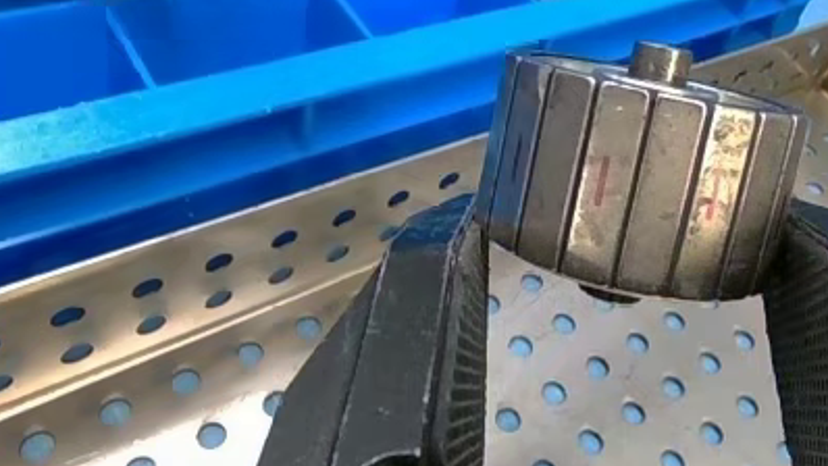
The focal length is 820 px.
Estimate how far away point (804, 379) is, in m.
0.083
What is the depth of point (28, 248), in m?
0.153
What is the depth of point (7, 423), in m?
0.160
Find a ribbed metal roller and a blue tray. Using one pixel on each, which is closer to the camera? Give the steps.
Ribbed metal roller: at (643, 182), depth ~ 8.3 cm
Blue tray: at (61, 123), depth ~ 14.3 cm
Compare the depths: 8.3 < 14.3
Answer: ribbed metal roller
